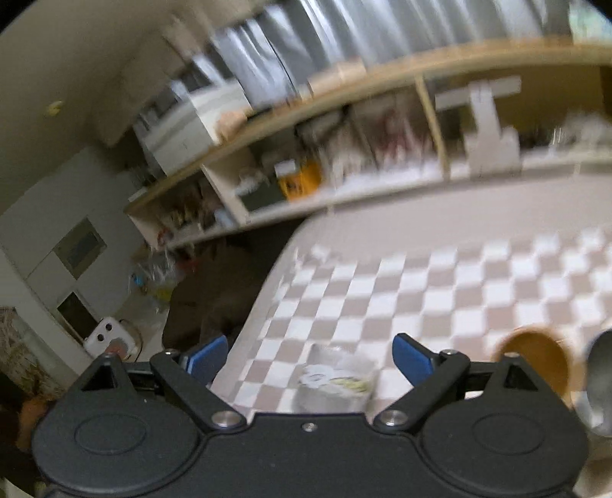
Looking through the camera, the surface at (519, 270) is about 11.9 in away.
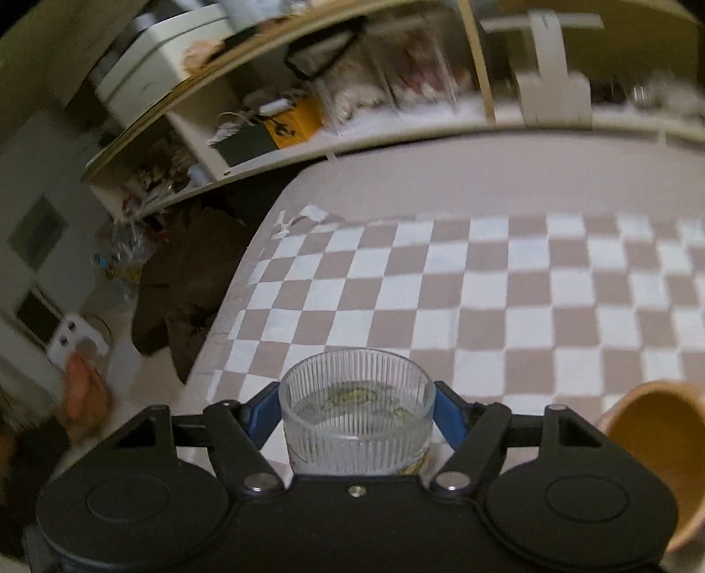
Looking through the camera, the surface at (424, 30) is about 16.9 in away.
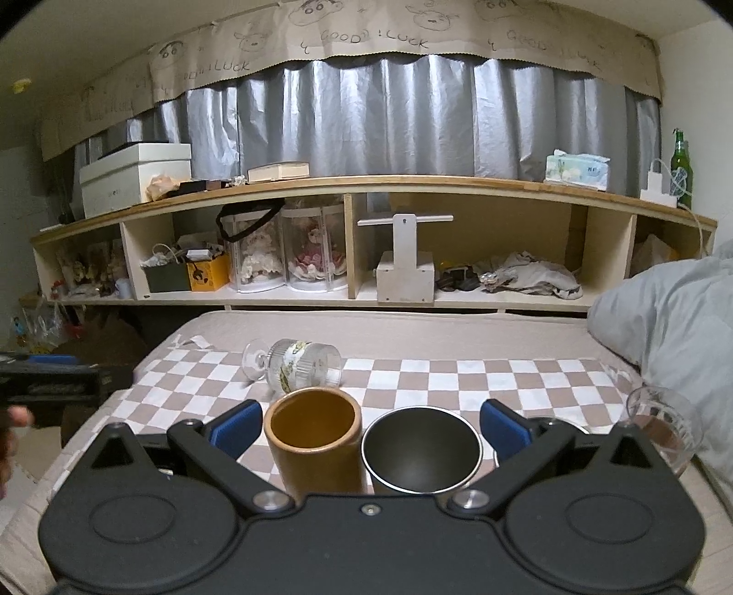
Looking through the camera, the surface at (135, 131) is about 37.5 in away.
